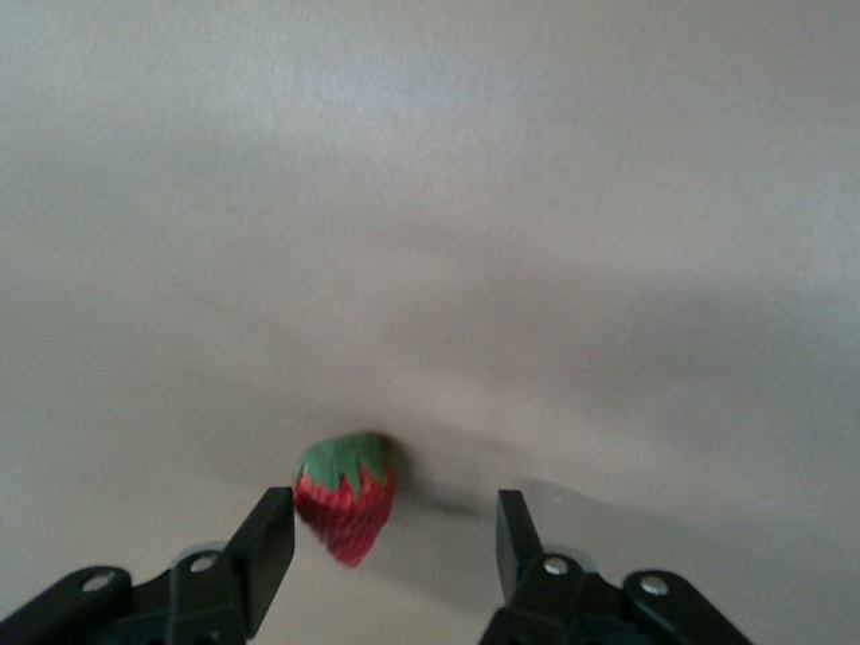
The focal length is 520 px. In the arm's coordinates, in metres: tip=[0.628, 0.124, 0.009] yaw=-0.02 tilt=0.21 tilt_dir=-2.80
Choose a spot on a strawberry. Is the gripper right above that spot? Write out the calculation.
Strawberry: pixel (344, 477)
Where the gripper would land: (407, 496)
Offset right in the image ~ -0.011 m
Offset up in the image ~ 0.019 m
Image right, in the arm's axes = (cos(yaw), sin(yaw)) = (cos(-0.02), sin(-0.02)) = (1.000, -0.020)
Image up, in the arm's axes = (-sin(yaw), cos(yaw)) = (0.020, 1.000)
Move = offset right * image right + offset up * image up = -0.011 * (1.000, -0.020) + 0.019 * (0.020, 1.000) = (-0.011, 0.019) m
Target = tip + move = (0.628, 0.124) + (-0.011, 0.019) = (0.617, 0.143) m
Distance to move = sqrt((-0.011)**2 + 0.019**2) = 0.022 m
Lined up (within 0.02 m)? 0.022 >= 0.02, so no
